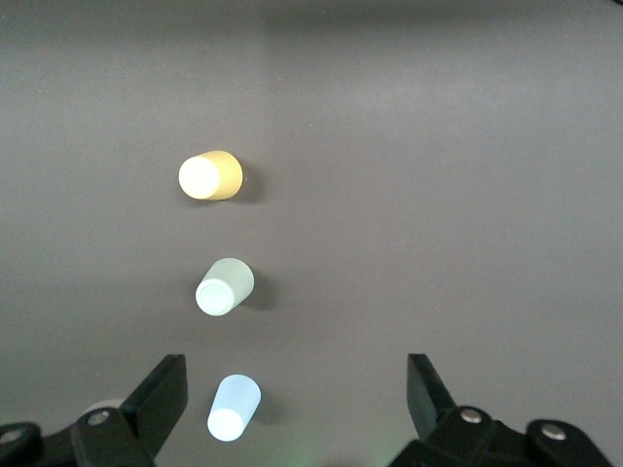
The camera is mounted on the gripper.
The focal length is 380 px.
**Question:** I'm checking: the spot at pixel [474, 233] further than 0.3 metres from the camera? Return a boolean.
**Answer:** True

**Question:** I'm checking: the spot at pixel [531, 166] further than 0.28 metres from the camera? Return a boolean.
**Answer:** True

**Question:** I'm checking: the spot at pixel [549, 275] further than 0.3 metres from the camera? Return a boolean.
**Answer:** True

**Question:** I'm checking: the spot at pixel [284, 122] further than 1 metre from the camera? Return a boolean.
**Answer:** False

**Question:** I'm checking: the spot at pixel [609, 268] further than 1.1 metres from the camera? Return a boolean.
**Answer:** False

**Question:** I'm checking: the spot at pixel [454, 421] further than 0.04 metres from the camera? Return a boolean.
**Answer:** True

